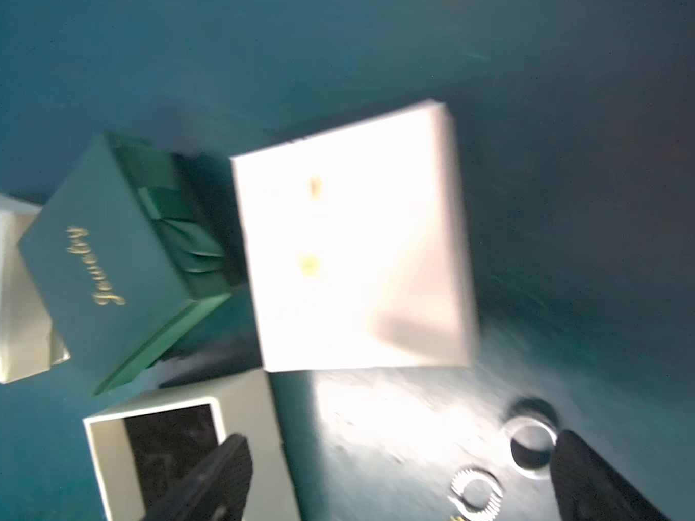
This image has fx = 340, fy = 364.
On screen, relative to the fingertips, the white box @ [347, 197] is higher.
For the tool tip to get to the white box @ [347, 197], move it 2.2 cm left, 5.3 cm up and 6.4 cm forward.
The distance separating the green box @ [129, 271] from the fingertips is 14.2 cm.
